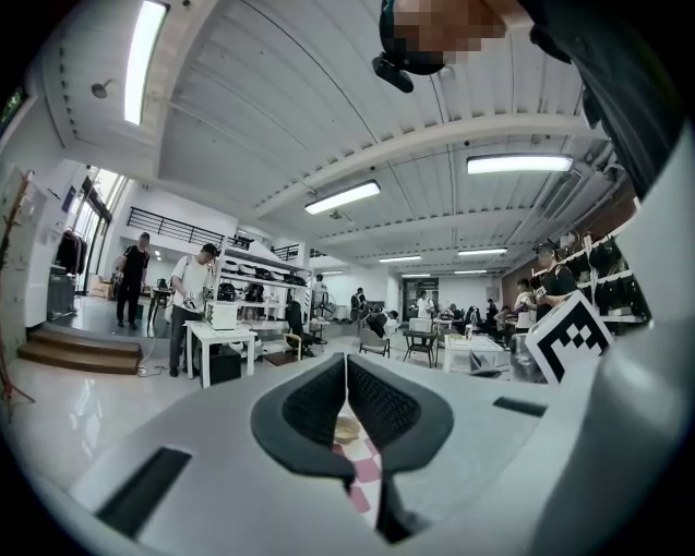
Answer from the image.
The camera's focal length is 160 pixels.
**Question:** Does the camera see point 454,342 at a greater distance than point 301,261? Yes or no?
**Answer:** no

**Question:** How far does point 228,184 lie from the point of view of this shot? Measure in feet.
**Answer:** 6.9

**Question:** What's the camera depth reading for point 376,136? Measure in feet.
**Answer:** 4.6

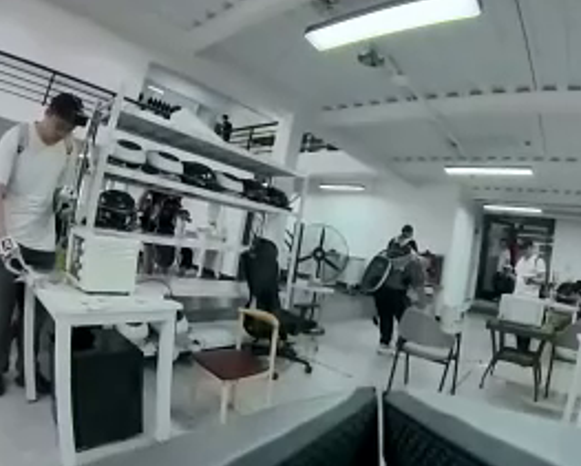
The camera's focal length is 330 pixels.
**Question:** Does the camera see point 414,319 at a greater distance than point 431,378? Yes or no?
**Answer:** no

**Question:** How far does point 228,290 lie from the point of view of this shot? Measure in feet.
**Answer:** 10.2

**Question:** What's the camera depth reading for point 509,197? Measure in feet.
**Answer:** 13.7

